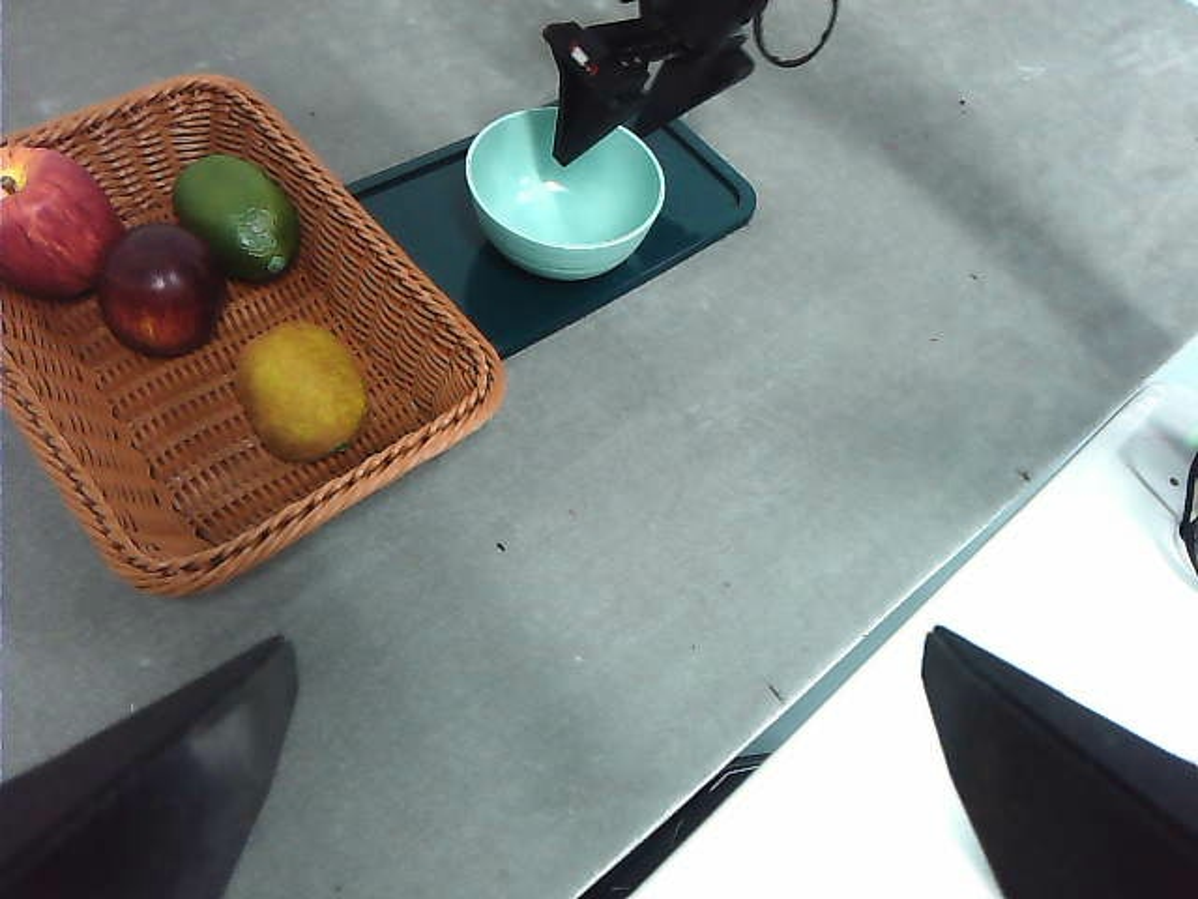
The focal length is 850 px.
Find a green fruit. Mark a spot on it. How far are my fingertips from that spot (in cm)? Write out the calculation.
Where the fingertips would meet: pixel (620, 654), depth ≈ 12.3 cm
Green fruit: pixel (240, 212), depth ≈ 45.7 cm
Ahead = object depth - fingertip depth = 45.7 - 12.3 = 33.4 cm
Right of the fingertips ≈ -20.1 cm
Down from the fingertips ≈ -15.7 cm
Straight-line distance = √(ahead² + right² + down²) = √(33.4² + (-20.1)² + (-15.7)²) = 42.0 cm
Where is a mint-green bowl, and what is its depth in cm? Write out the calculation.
Location: (564, 197)
Edges: (464, 168), (655, 222)
Size in pixels = √((655 - 464)² + (222 - 168)²) = 198 px
Actual size ≈ 11.9 cm
Distance = focal length · actual size / size in pixels = 850 · 11.9 / 198 = 51.1 cm
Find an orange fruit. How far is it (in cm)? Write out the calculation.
Location: (298, 388)
Edges: (270, 332), (338, 450)
Size in pixels = √((338 - 270)² + (450 - 332)²) = 136 px
Actual size ≈ 6.7 cm
Distance = focal length · actual size / size in pixels = 850 · 6.7 / 136 = 41.9 cm
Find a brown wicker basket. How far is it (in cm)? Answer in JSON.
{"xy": [189, 506], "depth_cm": 42.3}
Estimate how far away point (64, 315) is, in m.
0.467
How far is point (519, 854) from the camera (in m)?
0.374
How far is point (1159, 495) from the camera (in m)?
0.525
